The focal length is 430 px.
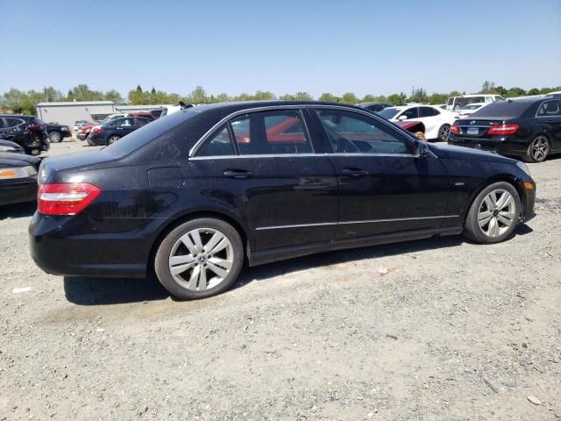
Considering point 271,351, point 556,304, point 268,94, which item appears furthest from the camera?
point 268,94

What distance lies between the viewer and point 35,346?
2.93 meters

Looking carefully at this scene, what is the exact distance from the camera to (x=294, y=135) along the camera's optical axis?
3828 millimetres

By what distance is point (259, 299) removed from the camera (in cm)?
354

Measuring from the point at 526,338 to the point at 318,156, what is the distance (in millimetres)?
2118

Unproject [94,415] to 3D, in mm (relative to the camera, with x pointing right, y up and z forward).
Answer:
(-995, -1094, 2271)

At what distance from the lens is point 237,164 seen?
3537 mm

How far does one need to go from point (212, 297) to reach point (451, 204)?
8.64ft

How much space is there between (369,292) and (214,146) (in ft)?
5.90

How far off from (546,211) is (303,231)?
13.6 ft

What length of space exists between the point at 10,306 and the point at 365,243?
3.15m

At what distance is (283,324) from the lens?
10.3ft

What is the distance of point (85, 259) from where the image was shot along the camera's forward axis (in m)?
3.23

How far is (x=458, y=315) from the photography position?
10.6ft

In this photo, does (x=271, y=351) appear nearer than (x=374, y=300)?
Yes

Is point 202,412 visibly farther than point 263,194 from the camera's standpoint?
No

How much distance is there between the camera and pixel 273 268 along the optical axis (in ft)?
13.8

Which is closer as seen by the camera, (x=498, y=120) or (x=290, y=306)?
(x=290, y=306)

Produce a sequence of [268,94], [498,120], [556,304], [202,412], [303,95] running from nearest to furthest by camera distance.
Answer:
[202,412] < [556,304] < [498,120] < [303,95] < [268,94]

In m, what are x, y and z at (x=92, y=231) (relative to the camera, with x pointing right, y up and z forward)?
(-1.41, -0.16, 3.18)

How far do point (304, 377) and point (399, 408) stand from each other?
57cm

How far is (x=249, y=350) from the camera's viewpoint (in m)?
2.84

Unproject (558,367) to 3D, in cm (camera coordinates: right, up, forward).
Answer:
(169, -95, 259)
